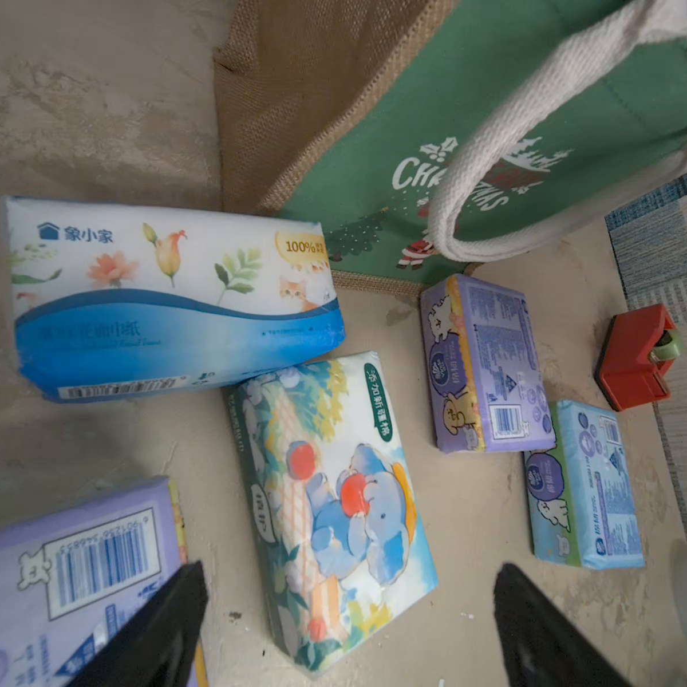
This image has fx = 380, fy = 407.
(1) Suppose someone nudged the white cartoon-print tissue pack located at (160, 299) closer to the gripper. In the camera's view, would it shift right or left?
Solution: Right
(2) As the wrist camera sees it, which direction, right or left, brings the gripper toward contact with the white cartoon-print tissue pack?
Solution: Left
